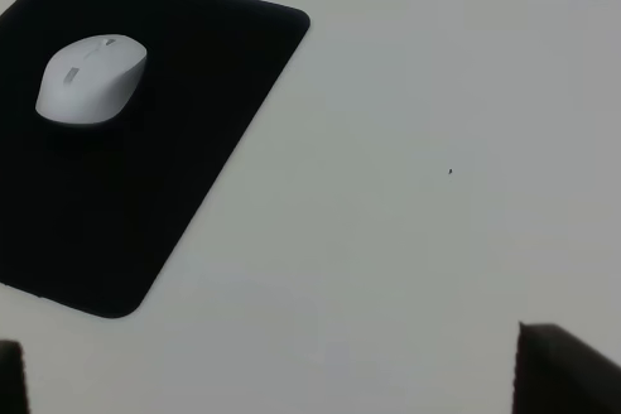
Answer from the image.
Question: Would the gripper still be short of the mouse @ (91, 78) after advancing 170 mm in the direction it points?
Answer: Yes.

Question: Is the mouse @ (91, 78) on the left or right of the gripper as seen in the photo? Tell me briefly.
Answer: From what I can see, left.

